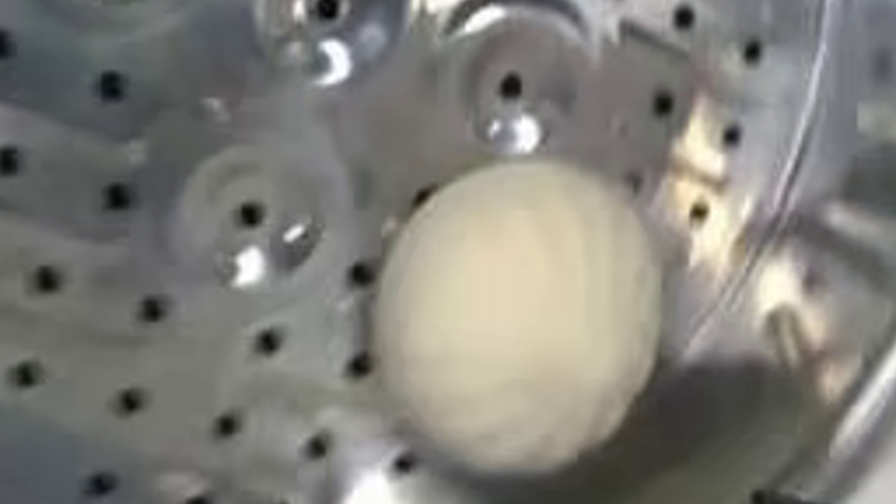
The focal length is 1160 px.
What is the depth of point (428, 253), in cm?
27.4
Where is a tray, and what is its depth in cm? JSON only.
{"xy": [12, 85], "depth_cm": 24.6}
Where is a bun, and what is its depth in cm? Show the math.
Position in the image: (519, 313)
Opposite edges: (518, 159), (518, 474)
Size in the image = 474 - 159 = 315 px
True size: about 7.5 cm
Depth = focal length * true size / size in the image = 1160 * 7.5 / 315 = 27.6 cm
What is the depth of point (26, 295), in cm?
25.9
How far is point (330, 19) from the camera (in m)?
0.266
